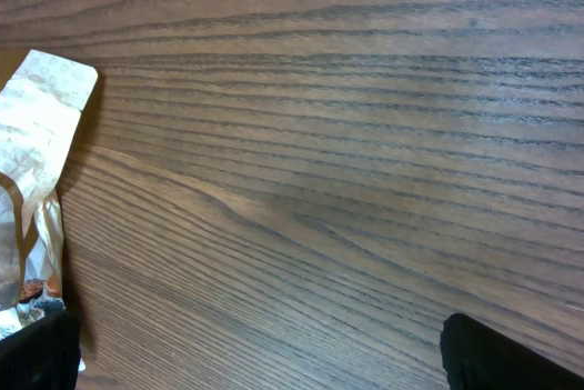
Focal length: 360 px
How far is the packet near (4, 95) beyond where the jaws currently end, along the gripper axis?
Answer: around 13.6cm
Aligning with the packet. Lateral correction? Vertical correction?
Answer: 15.2cm left / 4.0cm up
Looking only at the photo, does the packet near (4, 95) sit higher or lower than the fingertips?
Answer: higher
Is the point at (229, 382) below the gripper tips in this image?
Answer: yes
